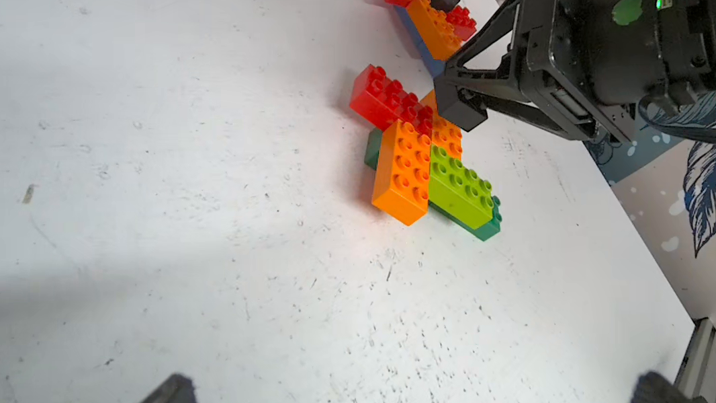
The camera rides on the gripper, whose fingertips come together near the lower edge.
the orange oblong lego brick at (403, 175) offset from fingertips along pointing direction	7.3in
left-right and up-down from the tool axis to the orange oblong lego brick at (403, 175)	0.2in left / 2.5in down
